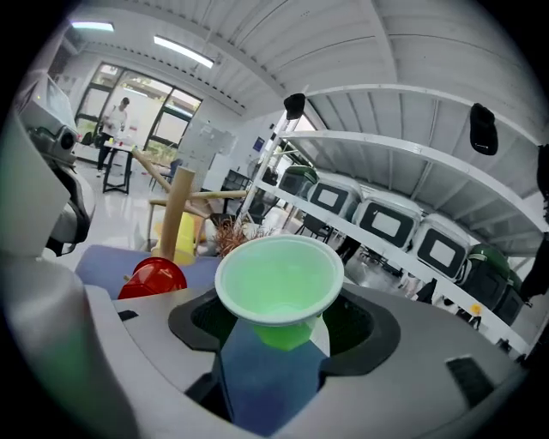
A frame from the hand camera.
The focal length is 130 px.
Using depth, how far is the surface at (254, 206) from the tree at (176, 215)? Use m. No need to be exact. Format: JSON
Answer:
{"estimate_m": 1.7}
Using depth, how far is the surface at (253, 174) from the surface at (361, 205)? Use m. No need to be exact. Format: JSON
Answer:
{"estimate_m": 4.2}
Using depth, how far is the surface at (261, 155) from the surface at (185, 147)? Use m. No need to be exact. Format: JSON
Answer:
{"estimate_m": 2.4}
